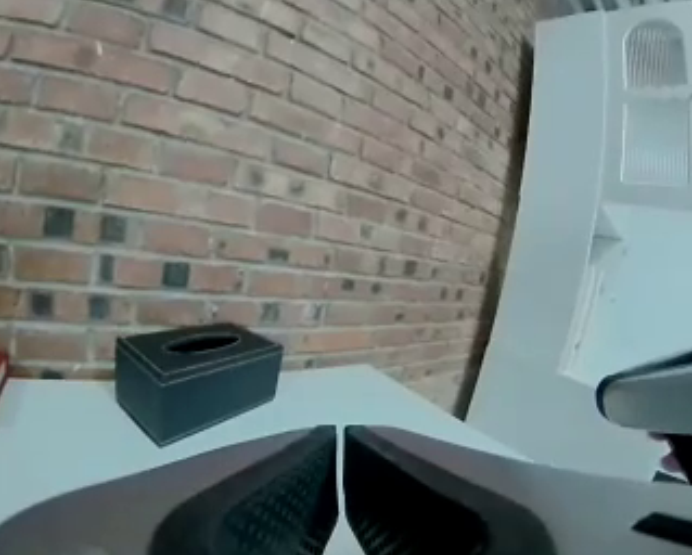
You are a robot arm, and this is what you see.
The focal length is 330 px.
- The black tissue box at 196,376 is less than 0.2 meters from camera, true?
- No
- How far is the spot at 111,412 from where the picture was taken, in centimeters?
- 34.7 centimeters
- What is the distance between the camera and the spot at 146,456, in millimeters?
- 300 millimeters
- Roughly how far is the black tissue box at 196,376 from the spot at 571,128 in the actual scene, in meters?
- 1.116 meters
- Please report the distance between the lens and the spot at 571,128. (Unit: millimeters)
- 822 millimeters
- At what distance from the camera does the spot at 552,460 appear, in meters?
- 0.792 meters
